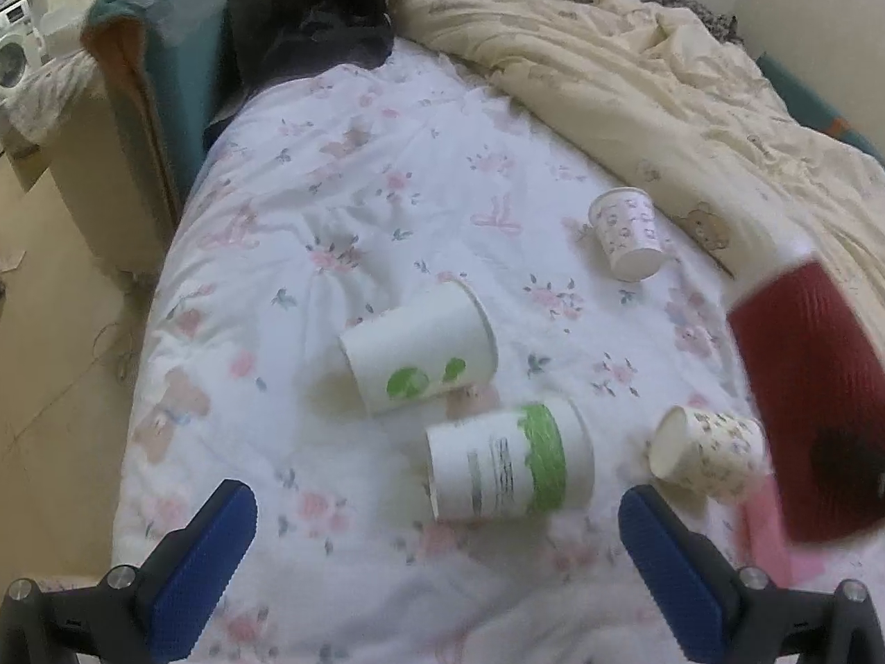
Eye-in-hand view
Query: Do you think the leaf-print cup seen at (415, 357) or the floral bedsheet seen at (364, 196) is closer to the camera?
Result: I'd say the leaf-print cup.
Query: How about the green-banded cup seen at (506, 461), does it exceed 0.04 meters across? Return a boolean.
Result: true
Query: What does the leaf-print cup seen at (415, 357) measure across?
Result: Something like 0.057 meters.
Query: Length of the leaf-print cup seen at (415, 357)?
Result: I make the leaf-print cup seen at (415, 357) about 0.083 meters.
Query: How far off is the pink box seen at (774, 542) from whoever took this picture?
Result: Approximately 0.225 meters.
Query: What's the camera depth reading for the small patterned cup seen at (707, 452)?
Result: 0.237 meters from the camera.
